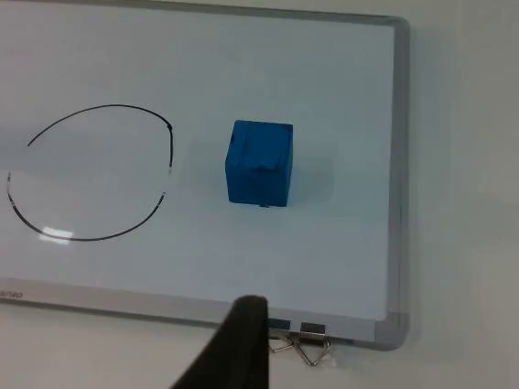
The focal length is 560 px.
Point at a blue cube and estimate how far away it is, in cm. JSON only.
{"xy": [259, 159], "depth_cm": 42.7}
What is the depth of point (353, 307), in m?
0.402
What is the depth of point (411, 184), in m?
0.480
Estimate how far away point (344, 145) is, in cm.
50.5
